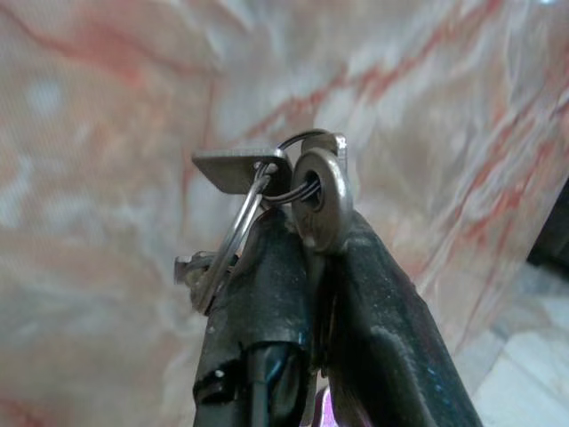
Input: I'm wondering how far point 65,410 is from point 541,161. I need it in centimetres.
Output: 61.9 cm
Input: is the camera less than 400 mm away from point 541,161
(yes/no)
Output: no
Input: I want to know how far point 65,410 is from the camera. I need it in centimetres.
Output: 20.9 cm
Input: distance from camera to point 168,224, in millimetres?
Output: 190 mm
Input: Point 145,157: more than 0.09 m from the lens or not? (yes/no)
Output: yes
